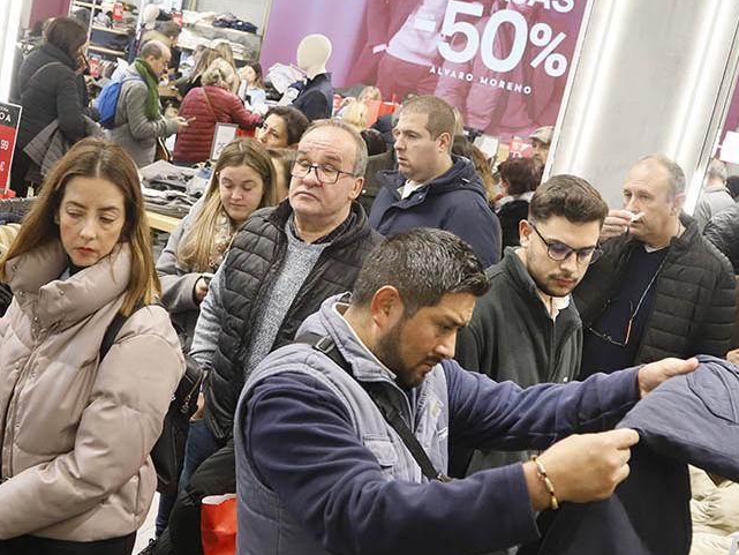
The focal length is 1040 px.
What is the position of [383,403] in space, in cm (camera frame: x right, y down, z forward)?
(2, 23, 188)

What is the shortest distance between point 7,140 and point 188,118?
329 cm

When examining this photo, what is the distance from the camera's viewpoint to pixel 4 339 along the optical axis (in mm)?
2506

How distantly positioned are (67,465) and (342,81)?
1031 centimetres

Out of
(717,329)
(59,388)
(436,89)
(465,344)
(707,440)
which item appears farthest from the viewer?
(436,89)

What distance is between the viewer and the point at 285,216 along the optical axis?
3.28m

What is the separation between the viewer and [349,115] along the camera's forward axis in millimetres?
8441

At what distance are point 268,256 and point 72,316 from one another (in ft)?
3.06

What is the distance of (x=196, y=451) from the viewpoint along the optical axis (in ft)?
11.3

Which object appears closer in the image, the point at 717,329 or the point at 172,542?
the point at 172,542

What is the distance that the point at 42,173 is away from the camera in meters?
5.82

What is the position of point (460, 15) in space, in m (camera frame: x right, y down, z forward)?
(1.03, -2.98, 11.88)

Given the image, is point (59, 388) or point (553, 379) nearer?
point (59, 388)

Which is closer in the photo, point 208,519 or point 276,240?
point 208,519

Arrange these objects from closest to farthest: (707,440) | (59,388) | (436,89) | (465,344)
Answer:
1. (707,440)
2. (59,388)
3. (465,344)
4. (436,89)

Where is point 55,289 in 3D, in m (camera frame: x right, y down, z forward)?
(-0.72, 0.03, 2.34)

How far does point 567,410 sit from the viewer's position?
84.3 inches

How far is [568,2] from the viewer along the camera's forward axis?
461 inches

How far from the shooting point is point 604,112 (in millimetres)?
4850

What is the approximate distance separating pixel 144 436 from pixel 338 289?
88 cm

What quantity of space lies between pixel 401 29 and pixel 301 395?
422 inches

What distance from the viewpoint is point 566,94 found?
16.2ft

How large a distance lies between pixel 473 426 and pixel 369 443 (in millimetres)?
483
